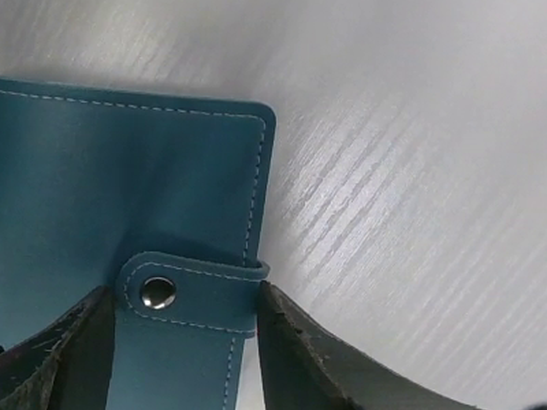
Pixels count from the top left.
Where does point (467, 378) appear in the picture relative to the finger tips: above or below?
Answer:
Point (467, 378) appears below the finger tips in the picture.
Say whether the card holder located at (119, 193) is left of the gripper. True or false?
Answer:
true
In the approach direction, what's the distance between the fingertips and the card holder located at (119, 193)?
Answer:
The card holder located at (119, 193) is 0.017m ahead.
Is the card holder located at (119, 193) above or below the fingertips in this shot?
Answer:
The card holder located at (119, 193) appears above the fingertips in the shot.
